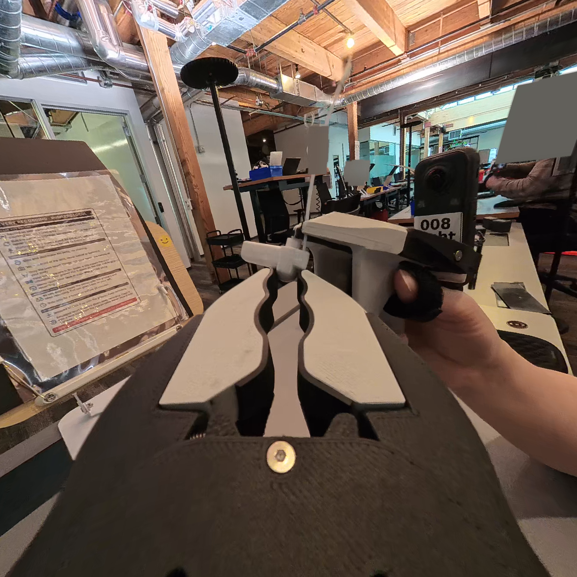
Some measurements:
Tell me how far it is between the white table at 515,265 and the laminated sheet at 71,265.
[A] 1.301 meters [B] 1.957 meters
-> [A]
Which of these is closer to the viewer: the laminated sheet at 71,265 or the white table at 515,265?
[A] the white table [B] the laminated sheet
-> [B]
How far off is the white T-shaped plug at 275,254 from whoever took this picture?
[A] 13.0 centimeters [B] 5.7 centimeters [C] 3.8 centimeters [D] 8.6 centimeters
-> [A]
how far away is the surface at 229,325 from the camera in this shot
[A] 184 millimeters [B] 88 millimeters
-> [B]
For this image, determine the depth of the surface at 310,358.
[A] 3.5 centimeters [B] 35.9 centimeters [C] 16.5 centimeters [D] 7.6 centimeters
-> [D]
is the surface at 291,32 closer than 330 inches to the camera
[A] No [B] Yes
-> [B]
